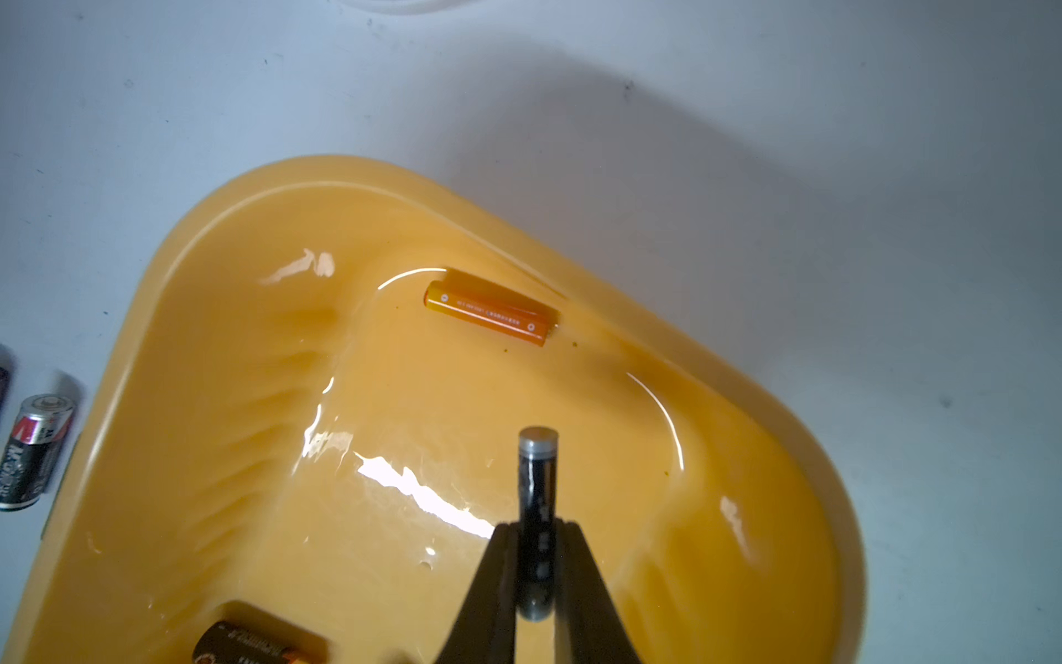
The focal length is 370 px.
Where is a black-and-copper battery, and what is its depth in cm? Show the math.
Pixel: (536, 482)
Endpoints: (535, 620), (538, 426)
Size in pixels = √((538 − 535)² + (620 − 426)²) = 194 px
Actual size ≈ 4.2 cm
Distance = focal length × actual size ÷ size in pixels = 370 × 4.2 ÷ 194 = 8.0 cm
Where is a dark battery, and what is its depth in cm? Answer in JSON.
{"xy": [223, 639], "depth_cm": 14.9}
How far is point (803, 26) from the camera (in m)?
0.118
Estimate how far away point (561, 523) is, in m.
0.089
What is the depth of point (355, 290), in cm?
13.1
